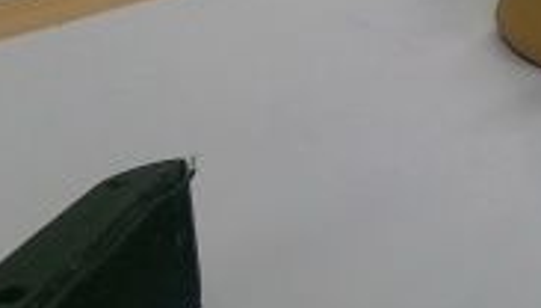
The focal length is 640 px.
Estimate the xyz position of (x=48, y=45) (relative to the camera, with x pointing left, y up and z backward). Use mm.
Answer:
(121, 61, -395)

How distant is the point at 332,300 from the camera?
0.794ft

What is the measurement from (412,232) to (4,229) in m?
0.168

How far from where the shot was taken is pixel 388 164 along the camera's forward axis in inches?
11.52

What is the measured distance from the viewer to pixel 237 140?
31.6 centimetres

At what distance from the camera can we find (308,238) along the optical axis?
0.874ft

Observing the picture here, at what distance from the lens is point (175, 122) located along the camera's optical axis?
1.086 feet

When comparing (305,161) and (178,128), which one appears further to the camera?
(178,128)

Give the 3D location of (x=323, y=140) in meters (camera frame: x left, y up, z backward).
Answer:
(-0.026, 0.006, -0.309)

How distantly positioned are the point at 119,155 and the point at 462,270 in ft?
0.548

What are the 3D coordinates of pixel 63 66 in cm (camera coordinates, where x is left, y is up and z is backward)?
(10.8, 4.7, -37.7)

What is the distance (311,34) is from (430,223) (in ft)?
0.523

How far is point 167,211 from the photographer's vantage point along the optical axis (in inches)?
3.48

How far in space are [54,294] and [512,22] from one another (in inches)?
12.47

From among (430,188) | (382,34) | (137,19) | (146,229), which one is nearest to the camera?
(146,229)

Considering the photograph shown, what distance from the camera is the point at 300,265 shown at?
257 mm

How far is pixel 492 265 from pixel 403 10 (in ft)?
0.652

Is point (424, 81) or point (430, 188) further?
point (424, 81)

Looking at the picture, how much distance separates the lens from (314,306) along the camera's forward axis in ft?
0.793

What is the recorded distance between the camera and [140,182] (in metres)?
0.090

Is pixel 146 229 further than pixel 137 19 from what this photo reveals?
No

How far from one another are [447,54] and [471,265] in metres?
0.147

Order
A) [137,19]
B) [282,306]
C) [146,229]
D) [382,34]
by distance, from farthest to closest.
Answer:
[137,19] → [382,34] → [282,306] → [146,229]
